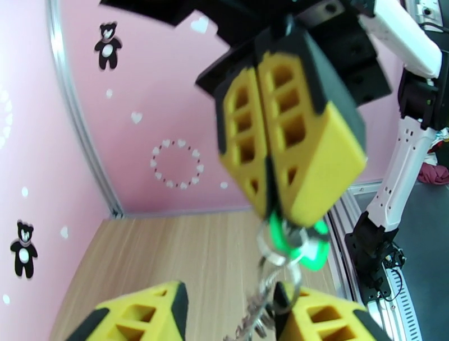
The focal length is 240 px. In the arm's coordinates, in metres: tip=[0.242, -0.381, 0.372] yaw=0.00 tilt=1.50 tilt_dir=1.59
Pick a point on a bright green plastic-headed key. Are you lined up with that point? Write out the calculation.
Bright green plastic-headed key: at (278, 236)
Where the gripper would land if lowered straight down: below the image
Offset right in the image ≈ 0.019 m
Offset up in the image ≈ 0.001 m
Image right, in the arm's axes = (cos(yaw), sin(yaw)) = (cos(0.00), sin(0.00)) = (1.000, 0.000)
Image up, in the arm's axes = (-sin(yaw), cos(yaw)) = (0.000, 1.000)
Move = offset right × image right + offset up × image up = 0.019 × (1.000, 0.000) + 0.001 × (0.000, 1.000) = (0.019, 0.001) m
Goal = tip + move = (0.242, -0.381) + (0.019, 0.001) = (0.261, -0.380) m
Length of the move = √(0.019² + 0.001²) = 0.019 m
Lined up (within 0.02 m)? 0.019 < 0.02, so yes
